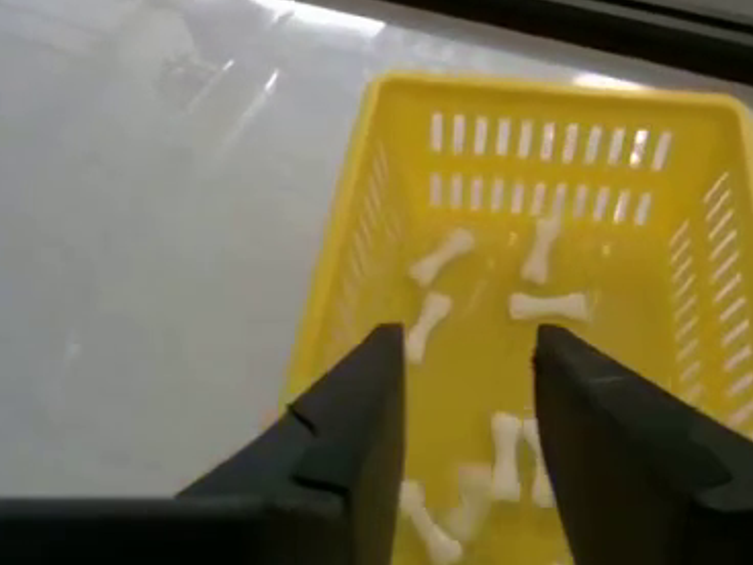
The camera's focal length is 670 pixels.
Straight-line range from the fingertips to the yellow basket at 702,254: 0.117 metres.
